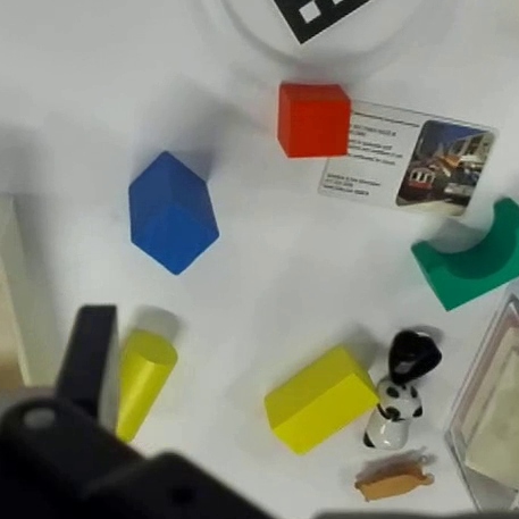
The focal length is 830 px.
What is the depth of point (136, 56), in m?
0.408
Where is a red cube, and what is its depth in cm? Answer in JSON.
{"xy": [314, 122], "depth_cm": 39.7}
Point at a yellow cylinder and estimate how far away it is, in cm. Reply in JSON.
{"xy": [144, 375], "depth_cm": 46.6}
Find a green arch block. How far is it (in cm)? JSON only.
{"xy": [488, 261], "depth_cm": 45.1}
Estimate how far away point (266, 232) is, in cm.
45.7
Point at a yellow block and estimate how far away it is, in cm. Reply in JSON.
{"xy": [321, 400], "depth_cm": 47.8}
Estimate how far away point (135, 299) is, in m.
0.472
